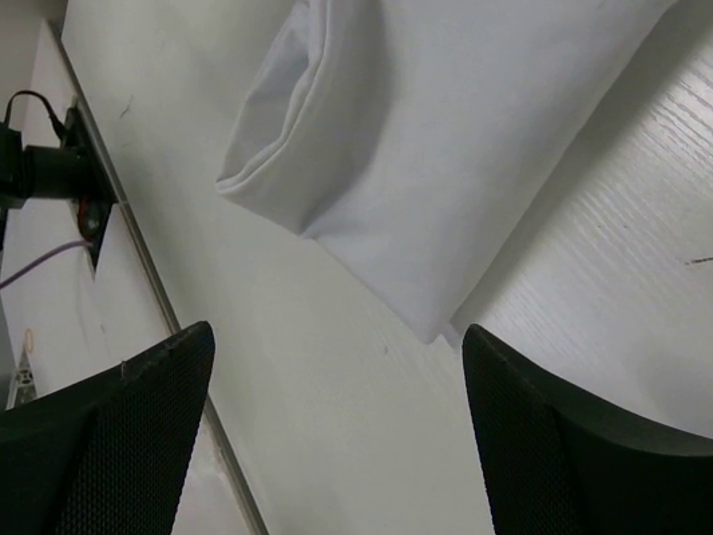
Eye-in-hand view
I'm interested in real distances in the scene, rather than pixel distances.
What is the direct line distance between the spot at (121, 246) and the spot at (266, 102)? ~36.9 cm
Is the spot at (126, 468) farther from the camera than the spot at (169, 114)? No
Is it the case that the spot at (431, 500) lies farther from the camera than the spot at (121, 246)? No
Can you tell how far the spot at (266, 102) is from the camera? ~26.5 cm
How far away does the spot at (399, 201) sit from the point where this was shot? ~23.8 cm
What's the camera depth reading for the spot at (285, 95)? ~26.2 cm
